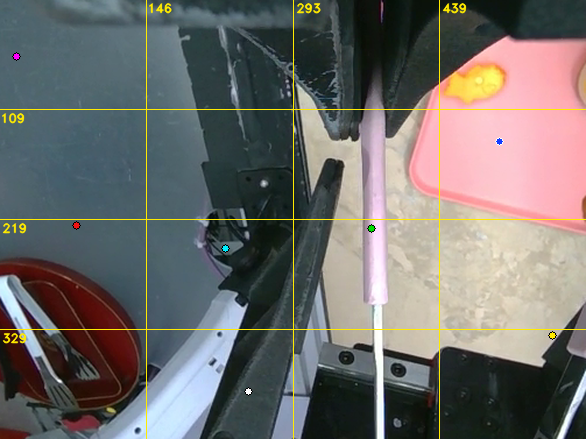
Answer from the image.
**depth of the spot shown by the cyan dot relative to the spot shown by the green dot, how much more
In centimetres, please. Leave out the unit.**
55.3

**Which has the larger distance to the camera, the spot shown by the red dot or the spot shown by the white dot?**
spot shown by the red dot

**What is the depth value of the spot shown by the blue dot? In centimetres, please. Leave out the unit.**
53.1

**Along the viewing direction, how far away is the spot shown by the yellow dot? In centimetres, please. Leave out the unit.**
65.0

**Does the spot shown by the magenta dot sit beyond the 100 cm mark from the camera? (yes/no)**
No

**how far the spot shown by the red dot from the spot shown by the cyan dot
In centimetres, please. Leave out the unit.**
21.3

